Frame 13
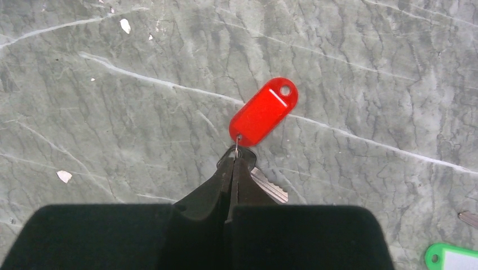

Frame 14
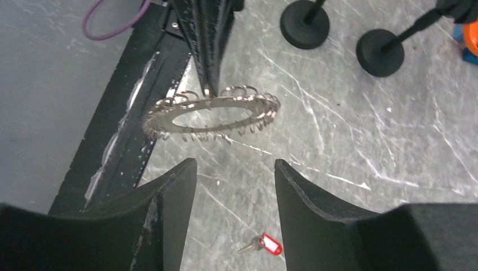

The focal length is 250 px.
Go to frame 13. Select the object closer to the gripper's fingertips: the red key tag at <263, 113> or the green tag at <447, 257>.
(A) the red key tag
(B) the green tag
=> (A)
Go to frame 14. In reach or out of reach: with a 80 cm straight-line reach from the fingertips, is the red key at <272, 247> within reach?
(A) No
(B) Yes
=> (B)
